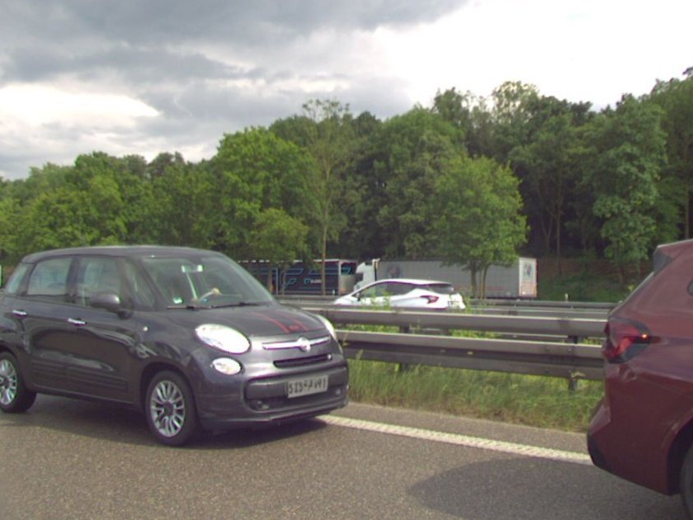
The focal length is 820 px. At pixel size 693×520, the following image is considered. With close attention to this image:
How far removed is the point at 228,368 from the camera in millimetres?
6444

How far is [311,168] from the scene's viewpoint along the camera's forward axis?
183ft

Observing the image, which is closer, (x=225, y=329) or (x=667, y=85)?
(x=225, y=329)

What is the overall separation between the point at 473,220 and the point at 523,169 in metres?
33.2

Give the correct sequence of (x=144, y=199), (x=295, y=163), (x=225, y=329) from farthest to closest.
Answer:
(x=144, y=199), (x=295, y=163), (x=225, y=329)

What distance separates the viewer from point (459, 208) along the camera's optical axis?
44.6 meters

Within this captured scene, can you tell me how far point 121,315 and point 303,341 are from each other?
1610 mm

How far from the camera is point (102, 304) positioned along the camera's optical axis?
277 inches

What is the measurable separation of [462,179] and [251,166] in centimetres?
1792

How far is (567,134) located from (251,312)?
70.4 meters

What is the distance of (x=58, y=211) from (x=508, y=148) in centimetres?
4168

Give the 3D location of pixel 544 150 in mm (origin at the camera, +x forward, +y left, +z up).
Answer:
(75082, -18022, 9695)

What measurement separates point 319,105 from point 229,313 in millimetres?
46865

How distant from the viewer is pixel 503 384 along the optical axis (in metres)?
8.07

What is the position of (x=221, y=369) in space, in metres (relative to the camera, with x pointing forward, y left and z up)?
(6.57, 1.00, -0.85)

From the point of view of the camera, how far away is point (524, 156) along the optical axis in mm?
73290

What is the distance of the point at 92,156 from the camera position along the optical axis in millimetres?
71182

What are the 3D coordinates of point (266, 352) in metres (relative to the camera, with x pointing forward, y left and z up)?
(6.53, 0.65, -0.72)

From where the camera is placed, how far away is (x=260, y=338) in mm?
6431

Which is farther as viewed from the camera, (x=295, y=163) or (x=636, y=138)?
(x=636, y=138)

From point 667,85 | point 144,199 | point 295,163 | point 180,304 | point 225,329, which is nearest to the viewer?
point 225,329

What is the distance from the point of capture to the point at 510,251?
146ft

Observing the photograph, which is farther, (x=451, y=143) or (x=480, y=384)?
(x=451, y=143)
